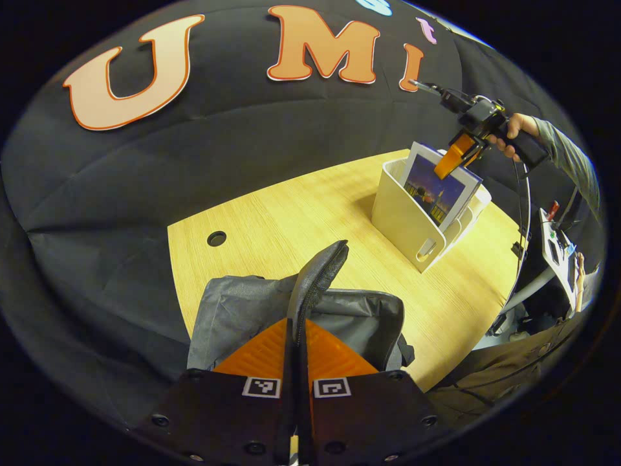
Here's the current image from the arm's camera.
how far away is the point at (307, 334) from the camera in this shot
0.117 meters
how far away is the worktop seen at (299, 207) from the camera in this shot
0.626 meters
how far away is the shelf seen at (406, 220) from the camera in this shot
0.459 meters
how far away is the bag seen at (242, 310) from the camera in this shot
0.365 meters
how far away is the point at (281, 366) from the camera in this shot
0.079 meters
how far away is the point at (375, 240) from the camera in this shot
0.548 meters
